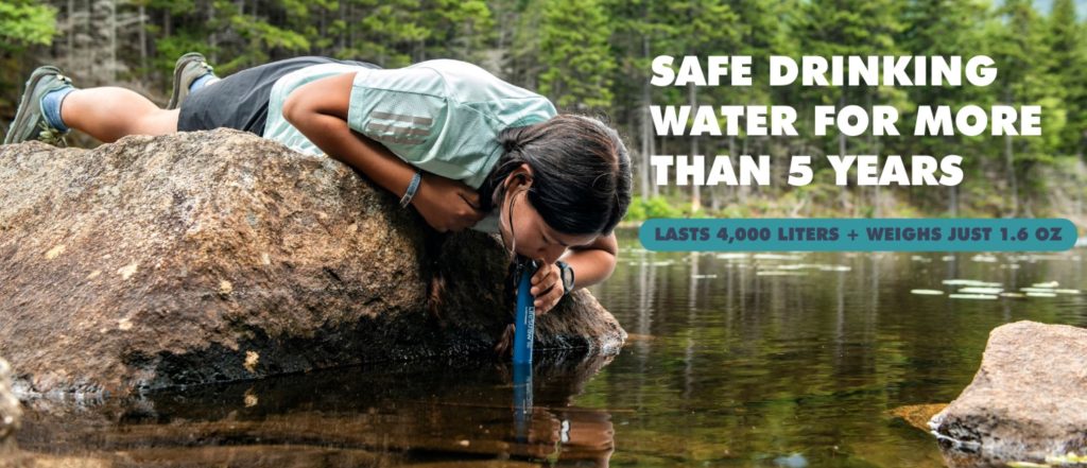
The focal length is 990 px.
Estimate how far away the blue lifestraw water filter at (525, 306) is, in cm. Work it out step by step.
Endpoints: (527, 260), (521, 365)
Actual size: about 37.9 cm
Size in pixels = sqrt((527 - 521)^2 + (365 - 260)^2) = 105 px
Depth = focal length * actual size / size in pixels = 990 * 37.9 / 105 = 357.3 cm
